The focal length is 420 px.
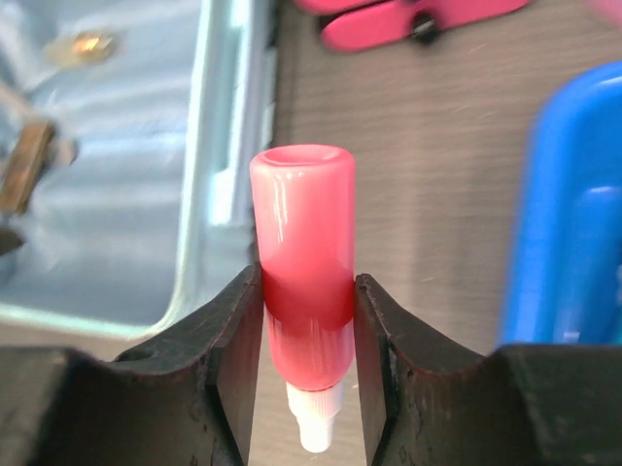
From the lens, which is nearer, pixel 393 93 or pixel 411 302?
pixel 411 302

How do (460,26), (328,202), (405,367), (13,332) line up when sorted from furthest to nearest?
1. (13,332)
2. (460,26)
3. (328,202)
4. (405,367)

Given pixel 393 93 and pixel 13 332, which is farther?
pixel 13 332

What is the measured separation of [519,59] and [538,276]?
22.8 centimetres

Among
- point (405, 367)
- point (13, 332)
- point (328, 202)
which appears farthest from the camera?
point (13, 332)

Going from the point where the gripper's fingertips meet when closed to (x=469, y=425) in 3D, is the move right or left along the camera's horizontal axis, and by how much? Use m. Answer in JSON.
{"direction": "right", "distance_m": 0.018}

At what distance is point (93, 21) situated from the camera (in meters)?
0.563

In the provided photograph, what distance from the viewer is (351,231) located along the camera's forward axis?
133 millimetres

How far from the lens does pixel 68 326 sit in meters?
0.355

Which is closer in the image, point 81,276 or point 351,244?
point 351,244

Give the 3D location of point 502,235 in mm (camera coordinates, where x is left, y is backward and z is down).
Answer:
(-156, -338, 2)

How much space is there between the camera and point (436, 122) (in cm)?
37.5

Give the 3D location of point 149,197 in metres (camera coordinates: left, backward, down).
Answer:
(0.183, -0.477, -0.040)

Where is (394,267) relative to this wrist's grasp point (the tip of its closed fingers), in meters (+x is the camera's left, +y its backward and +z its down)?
(-0.074, -0.221, 0.013)

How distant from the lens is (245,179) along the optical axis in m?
0.358

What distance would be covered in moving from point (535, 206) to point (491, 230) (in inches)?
5.02

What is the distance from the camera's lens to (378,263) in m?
0.377

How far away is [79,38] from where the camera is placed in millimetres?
564

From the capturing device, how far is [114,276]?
49.3 centimetres

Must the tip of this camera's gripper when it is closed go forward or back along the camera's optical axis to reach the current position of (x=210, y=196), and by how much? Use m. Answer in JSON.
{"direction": "forward", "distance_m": 0.191}

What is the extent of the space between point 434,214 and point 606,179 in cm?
12.7

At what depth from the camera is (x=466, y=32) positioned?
0.375m

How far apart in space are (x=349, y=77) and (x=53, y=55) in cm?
44.2

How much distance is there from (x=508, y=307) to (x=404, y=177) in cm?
18.4

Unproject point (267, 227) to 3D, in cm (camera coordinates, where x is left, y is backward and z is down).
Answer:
(1.3, -12.7, -0.2)

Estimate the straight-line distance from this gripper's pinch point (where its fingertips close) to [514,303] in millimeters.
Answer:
128

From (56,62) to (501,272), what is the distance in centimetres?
62.8
